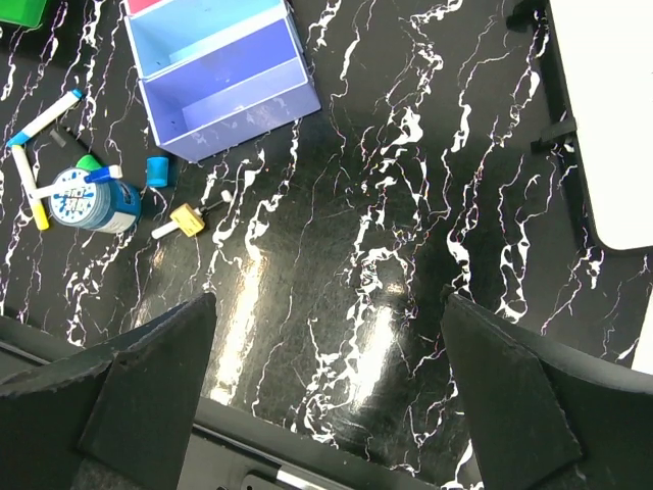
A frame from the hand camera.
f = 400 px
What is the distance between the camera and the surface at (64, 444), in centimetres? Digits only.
6.7
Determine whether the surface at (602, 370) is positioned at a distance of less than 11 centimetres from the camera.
yes
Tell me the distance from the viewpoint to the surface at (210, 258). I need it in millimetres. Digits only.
464
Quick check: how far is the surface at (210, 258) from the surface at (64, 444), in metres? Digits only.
0.409
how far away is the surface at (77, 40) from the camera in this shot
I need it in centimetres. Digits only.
53.0
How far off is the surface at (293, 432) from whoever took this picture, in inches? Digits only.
16.8
